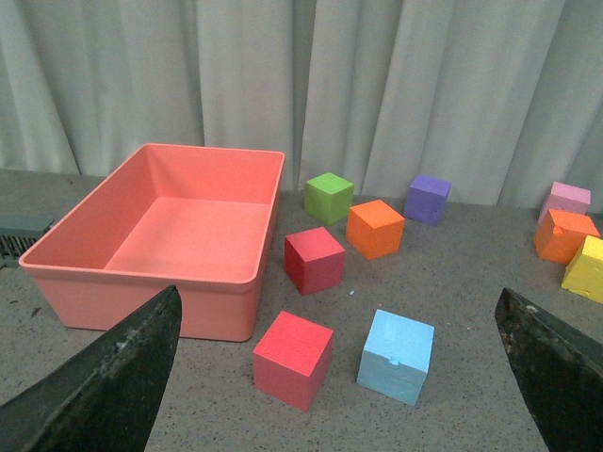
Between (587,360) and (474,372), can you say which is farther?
(474,372)

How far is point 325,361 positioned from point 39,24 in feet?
2.329

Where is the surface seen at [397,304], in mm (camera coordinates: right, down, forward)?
(126, 96, 493)

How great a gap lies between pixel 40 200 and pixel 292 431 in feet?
2.041

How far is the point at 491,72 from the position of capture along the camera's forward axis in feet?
2.002

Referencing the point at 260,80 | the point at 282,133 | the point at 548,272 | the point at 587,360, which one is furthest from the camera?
the point at 282,133

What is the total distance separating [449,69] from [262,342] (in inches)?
21.46

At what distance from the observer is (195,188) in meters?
0.679

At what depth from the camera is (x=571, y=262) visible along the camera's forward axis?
54.1 cm

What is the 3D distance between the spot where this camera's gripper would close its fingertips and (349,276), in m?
0.440

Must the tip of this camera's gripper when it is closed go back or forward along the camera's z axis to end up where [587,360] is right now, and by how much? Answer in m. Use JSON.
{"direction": "back", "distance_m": 0.029}

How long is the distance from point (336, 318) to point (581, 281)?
0.354 meters

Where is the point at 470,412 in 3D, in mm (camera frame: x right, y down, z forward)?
(169, 181, 372)

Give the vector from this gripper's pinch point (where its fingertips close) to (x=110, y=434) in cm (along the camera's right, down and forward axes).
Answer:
(-4.5, 1.9, -3.3)

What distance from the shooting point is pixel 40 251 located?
391 millimetres

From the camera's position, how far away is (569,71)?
1.989 ft

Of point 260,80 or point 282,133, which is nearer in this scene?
point 260,80

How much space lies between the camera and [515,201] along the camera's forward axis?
2.426 ft

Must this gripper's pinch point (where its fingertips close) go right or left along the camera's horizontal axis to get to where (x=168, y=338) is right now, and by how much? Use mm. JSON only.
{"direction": "left", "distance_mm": 42}

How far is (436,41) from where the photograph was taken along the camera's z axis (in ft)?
1.933

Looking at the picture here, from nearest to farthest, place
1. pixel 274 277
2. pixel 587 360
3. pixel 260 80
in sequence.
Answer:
pixel 587 360 < pixel 274 277 < pixel 260 80

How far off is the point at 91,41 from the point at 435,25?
1.860 feet

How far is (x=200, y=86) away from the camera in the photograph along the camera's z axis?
673 mm

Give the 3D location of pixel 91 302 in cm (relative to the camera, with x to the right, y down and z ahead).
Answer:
(-22.1, 7.6, 39.5)

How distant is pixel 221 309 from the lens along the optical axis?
0.388 metres

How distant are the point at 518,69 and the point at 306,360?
56.8 centimetres

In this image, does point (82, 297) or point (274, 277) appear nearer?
point (82, 297)
